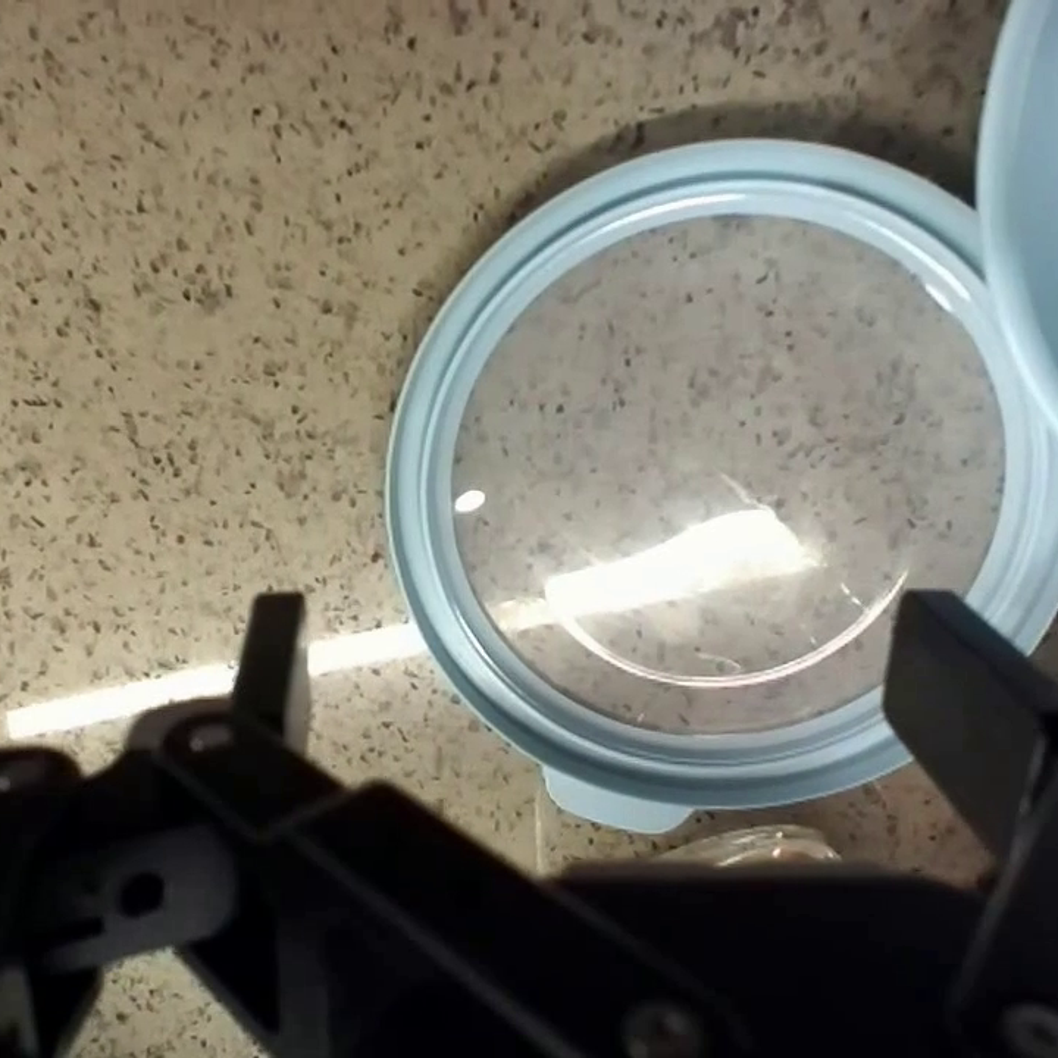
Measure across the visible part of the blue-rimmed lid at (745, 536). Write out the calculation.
Real size ≈ 18.4 cm
Edge pixels: (591, 180), (853, 784)
Apparent size = √((853 - 591)² + (784 - 180)²) = 658 px
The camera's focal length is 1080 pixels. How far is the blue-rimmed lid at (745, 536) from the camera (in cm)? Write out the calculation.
Depth = focal length · real size / apparent size = 1080 · 18.4 / 658 = 30.2 cm
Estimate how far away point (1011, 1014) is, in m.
0.07
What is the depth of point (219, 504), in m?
0.32
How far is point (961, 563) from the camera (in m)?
0.30
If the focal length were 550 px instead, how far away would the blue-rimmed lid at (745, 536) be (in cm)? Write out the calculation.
Depth = focal length · real size / apparent size = 550 · 18.4 / 658 = 15.4 cm
